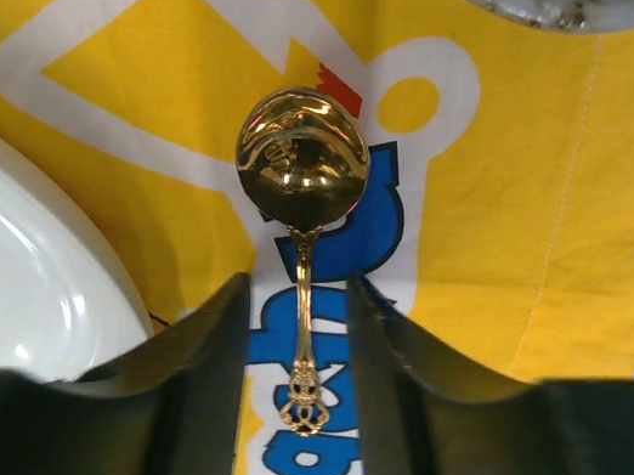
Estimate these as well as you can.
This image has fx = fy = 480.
**Question:** Are my fingertips within 7.4 cm of the plate at pixel (27, 292)? (Y/N)
**Answer:** N.

**Question:** So how far away from us is the spoon in this picture? Use a full sentence.
**Answer:** From the look of it, the spoon is 11.5 cm from the camera.

